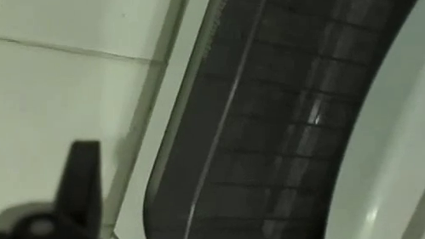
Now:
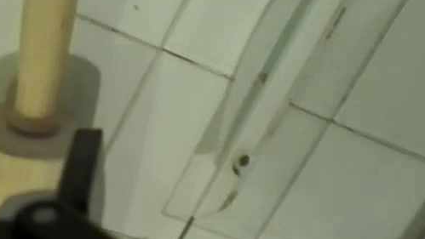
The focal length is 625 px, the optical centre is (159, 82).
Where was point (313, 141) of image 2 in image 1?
out of view
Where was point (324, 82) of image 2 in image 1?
out of view
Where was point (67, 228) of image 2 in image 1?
on the gripper
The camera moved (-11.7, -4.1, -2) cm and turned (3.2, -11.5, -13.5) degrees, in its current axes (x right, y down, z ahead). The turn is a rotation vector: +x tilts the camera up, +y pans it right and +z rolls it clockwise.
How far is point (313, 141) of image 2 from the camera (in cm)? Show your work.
In image 1: out of view, so can't triangulate
Estimated depth ≈ 36.5 cm
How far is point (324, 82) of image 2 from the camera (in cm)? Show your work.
In image 1: out of view, so can't triangulate
Estimated depth ≈ 35.1 cm
